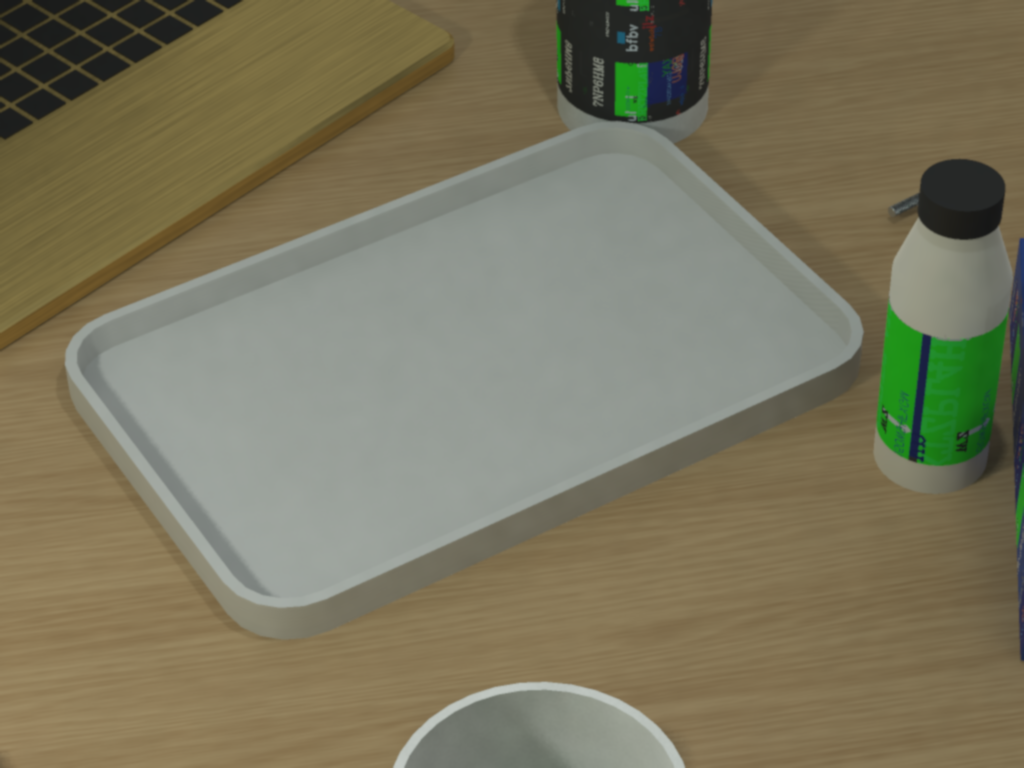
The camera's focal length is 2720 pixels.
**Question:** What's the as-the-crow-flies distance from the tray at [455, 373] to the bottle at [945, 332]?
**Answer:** About 8.2 in

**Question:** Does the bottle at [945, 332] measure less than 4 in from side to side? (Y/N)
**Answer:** Y

